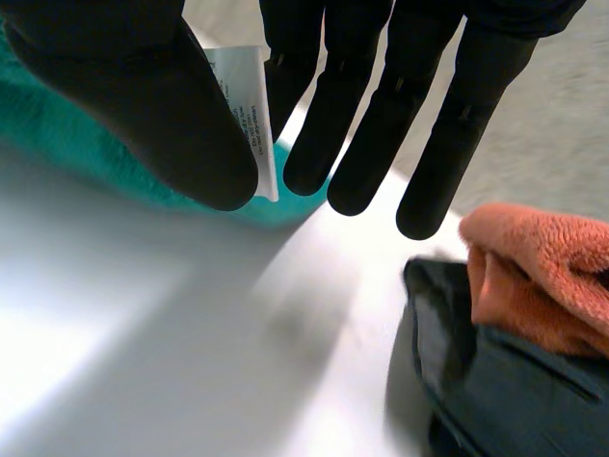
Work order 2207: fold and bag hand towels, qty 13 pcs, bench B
1. Is the surface at (164, 379) nearer than 10 centimetres to the camera or not? Yes or no?
No.
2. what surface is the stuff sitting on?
It's on a smooth white surface, like a tabletop.
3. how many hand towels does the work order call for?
The work order calls for 13 pcs.
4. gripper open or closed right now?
Looks closed on a white tag
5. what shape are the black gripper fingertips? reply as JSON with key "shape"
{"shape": "rounded"}
6. Camera-to-spot near (496, 384) range? Give it in centimeters.
About 16.4 centimetres.
